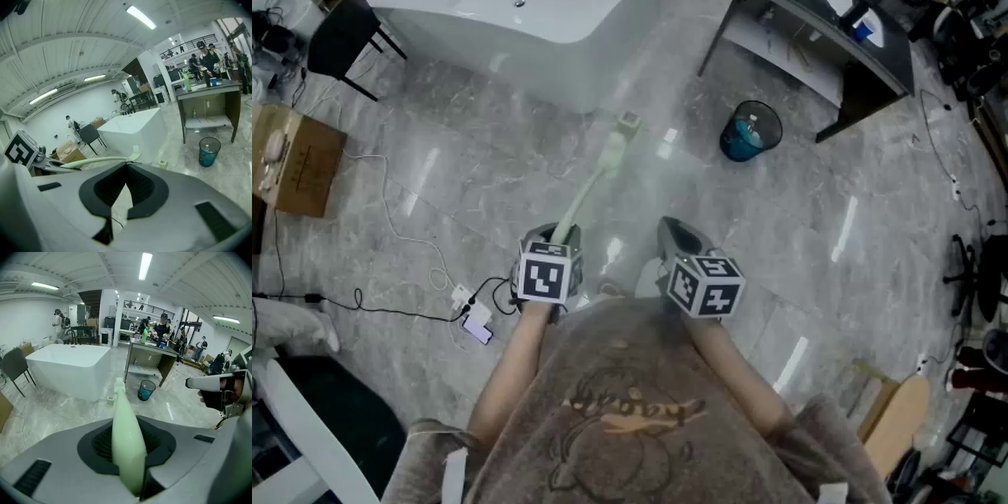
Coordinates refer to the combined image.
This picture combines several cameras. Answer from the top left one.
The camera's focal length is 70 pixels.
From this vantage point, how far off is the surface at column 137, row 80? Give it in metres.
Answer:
4.18
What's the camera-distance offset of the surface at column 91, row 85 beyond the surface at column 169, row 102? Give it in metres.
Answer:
0.85
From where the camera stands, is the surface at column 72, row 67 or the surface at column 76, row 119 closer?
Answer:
surface at column 72, row 67
